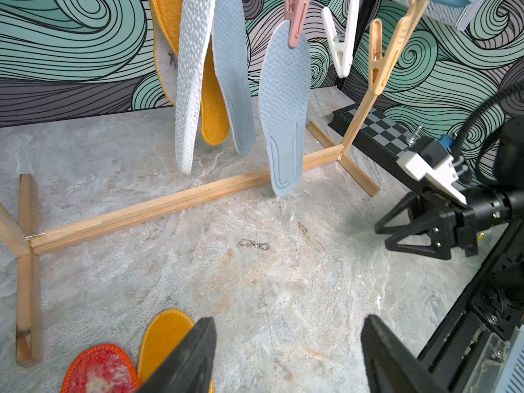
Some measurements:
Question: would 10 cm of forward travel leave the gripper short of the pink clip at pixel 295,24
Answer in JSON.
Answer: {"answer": true}

